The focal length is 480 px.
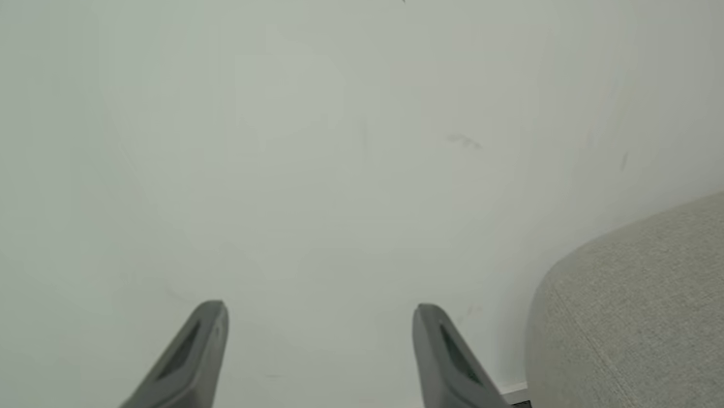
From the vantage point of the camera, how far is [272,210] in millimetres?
587

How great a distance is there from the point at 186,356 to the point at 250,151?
50.0 cm

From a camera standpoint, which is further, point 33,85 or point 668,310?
point 33,85

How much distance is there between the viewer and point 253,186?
0.578 m

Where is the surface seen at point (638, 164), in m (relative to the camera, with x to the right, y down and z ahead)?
(0.309, -0.043, 0.565)

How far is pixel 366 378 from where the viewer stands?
66.5cm

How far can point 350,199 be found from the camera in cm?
58.3

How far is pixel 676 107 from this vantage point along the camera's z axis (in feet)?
1.791

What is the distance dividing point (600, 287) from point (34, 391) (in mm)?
818

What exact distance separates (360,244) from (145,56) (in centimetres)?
32.5

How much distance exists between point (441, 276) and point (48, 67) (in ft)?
1.734

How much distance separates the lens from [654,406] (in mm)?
276

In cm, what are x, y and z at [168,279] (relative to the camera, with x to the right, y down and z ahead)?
(-26.6, 10.1, 61.8)

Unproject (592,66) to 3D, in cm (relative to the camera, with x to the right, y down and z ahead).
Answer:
(23.7, -14.0, 53.5)

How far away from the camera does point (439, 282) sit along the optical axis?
615mm

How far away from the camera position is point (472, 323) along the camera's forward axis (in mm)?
632

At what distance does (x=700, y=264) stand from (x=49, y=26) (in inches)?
25.86

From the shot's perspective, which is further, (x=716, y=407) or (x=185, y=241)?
(x=185, y=241)

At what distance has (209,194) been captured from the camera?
0.581m

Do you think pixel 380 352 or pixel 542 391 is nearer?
pixel 542 391

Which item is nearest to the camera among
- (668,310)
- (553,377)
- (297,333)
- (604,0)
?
(668,310)

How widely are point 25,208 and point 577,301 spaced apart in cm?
65.5

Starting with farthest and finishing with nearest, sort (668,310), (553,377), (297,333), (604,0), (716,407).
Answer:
(297,333), (604,0), (553,377), (668,310), (716,407)
